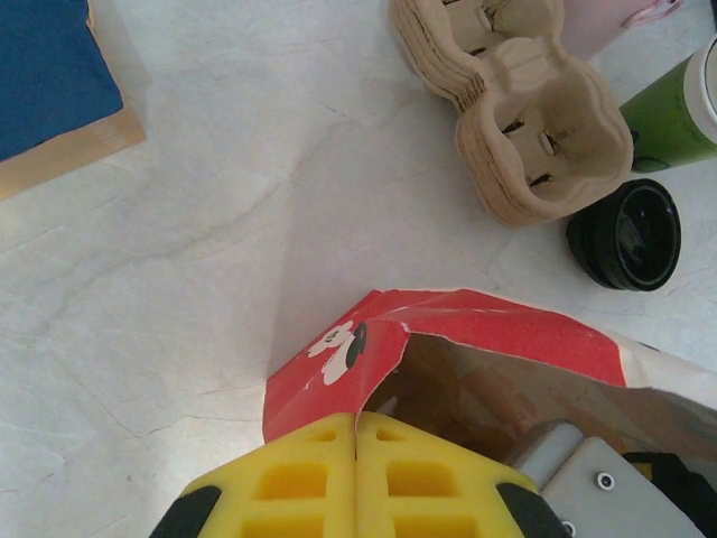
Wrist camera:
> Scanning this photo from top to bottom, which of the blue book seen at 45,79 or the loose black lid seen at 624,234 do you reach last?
The loose black lid
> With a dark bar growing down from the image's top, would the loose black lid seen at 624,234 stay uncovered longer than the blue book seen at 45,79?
Yes
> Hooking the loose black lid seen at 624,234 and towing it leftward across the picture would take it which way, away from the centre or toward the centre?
Toward the centre
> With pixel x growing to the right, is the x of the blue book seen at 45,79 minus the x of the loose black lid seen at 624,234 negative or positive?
Negative
